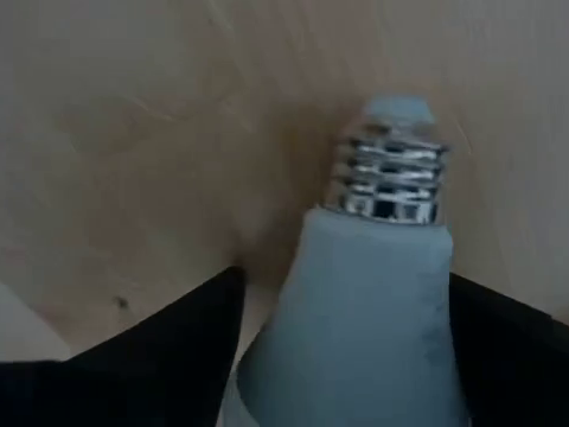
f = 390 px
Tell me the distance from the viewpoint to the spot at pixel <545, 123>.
80 mm
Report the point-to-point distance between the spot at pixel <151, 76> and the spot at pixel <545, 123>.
82 mm
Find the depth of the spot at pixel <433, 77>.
76 mm
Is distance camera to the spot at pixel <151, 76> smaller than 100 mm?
yes
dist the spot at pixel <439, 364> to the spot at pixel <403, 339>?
11 mm
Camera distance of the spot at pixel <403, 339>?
78 mm
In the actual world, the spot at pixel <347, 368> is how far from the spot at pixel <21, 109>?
83 mm
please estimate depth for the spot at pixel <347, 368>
78 mm
